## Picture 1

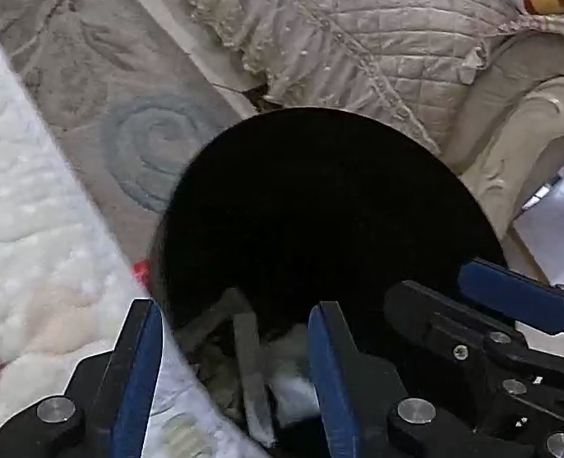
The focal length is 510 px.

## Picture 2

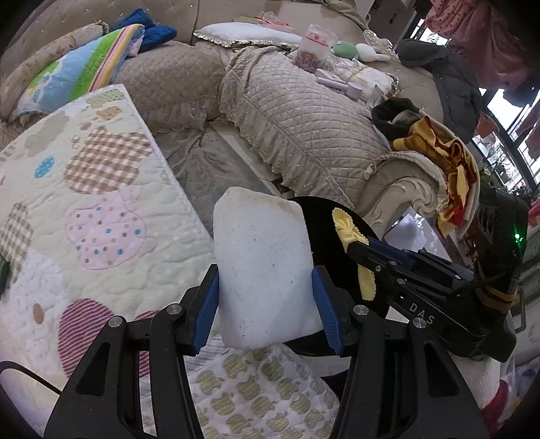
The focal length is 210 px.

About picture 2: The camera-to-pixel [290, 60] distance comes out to 85.5 centimetres.
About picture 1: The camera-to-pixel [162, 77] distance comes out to 87.2 centimetres.
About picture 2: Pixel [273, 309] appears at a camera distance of 9.9 centimetres.
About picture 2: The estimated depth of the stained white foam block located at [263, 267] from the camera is 10.4 centimetres.
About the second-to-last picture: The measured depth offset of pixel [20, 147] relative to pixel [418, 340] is 2.7 centimetres.
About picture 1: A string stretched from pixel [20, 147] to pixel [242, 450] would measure 15.4 centimetres.
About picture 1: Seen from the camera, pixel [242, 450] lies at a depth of 17.6 centimetres.
